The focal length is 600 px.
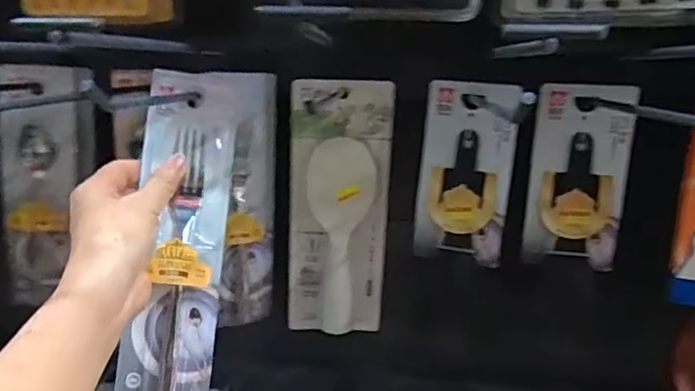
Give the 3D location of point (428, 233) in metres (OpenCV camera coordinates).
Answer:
(0.072, 0.035, 0.544)

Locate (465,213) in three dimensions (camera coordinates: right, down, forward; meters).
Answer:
(0.101, 0.016, 0.522)

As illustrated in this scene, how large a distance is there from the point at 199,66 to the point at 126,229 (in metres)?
0.228

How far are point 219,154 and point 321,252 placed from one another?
0.653 feet

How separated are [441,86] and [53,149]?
0.365 meters

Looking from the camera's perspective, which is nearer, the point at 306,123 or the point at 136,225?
the point at 136,225

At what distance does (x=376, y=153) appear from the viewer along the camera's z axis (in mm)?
577

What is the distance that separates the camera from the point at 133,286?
34.9 centimetres

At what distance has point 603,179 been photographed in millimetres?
517

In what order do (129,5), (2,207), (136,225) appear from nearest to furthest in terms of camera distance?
1. (136,225)
2. (129,5)
3. (2,207)

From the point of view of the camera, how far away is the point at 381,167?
580 millimetres

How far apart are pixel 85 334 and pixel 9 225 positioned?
0.303 metres

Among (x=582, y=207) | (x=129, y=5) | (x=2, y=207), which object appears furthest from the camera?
(x=2, y=207)

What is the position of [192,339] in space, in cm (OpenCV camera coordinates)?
(-11.1, 10.3, 42.1)

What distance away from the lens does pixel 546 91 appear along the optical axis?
514 mm

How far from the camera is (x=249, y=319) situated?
59.4 cm

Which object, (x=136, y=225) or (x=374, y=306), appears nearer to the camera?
(x=136, y=225)

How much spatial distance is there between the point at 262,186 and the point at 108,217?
0.778 feet

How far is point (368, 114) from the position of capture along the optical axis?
22.32 inches

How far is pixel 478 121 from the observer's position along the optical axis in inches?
20.19

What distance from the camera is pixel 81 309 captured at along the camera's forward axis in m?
0.317

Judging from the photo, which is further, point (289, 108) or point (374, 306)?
point (374, 306)

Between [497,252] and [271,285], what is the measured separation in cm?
22.7
